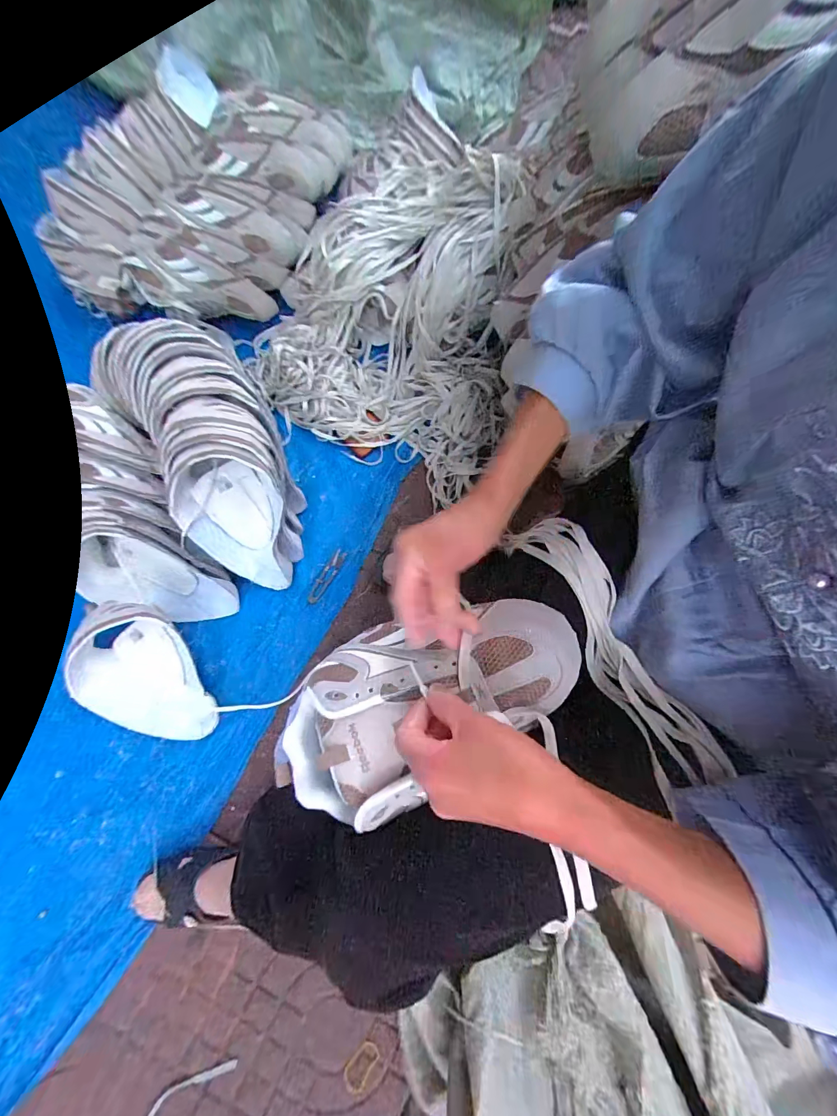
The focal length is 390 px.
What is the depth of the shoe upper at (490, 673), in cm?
30.7
